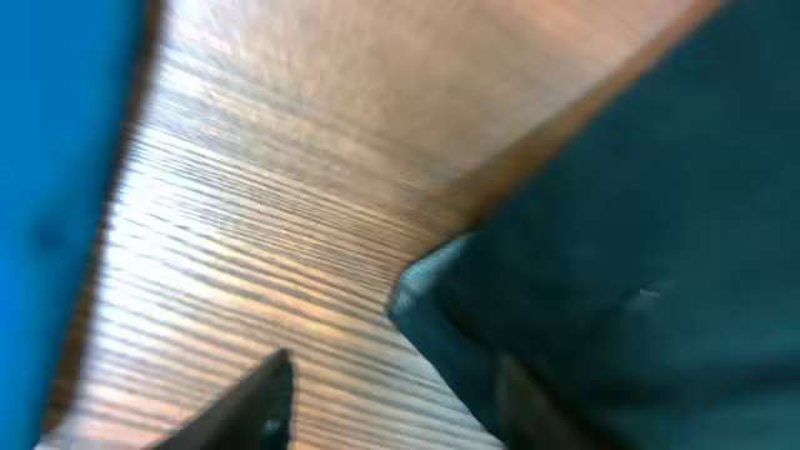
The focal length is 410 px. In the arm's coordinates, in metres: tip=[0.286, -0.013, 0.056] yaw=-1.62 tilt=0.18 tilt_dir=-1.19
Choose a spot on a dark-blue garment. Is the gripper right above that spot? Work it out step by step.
Dark-blue garment: at (70, 39)
Going straight down, the gripper lands at: (368, 238)
Gap right in the image ≈ -0.085 m
Gap up in the image ≈ 0.072 m
Image right, in the arm's axes = (cos(yaw), sin(yaw)) = (cos(-1.62), sin(-1.62)) = (-0.049, -0.999)
Image up, in the arm's axes = (-sin(yaw), cos(yaw)) = (0.999, -0.049)
Move = gap right · image right + gap up · image up = -0.085 · (-0.049, -0.999) + 0.072 · (0.999, -0.049) = (0.076, 0.081) m
Target = tip + move = (0.286, -0.013) + (0.076, 0.081) = (0.362, 0.068) m
Length of the move = √(0.076² + 0.081²) = 0.111 m
Lined up (within 0.02 m)? 0.111 ≥ 0.02, so no
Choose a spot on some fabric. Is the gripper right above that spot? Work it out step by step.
Fabric: at (620, 283)
Going straight down, the gripper lands at: (368, 238)
Gap right in the image ≈ 0.118 m
Gap up in the image ≈ -0.027 m
Image right, in the arm's axes = (cos(yaw), sin(yaw)) = (cos(-1.62), sin(-1.62)) = (-0.049, -0.999)
Image up, in the arm's axes = (-sin(yaw), cos(yaw)) = (0.999, -0.049)
Move = gap right · image right + gap up · image up = 0.118 · (-0.049, -0.999) + (-0.027) · (0.999, -0.049) = (-0.033, -0.117) m
Target = tip + move = (0.286, -0.013) + (-0.033, -0.117) = (0.253, -0.130) m
Length of the move = √((-0.033)² + (-0.117)²) = 0.122 m
Lined up (within 0.02 m)? 0.122 ≥ 0.02, so no
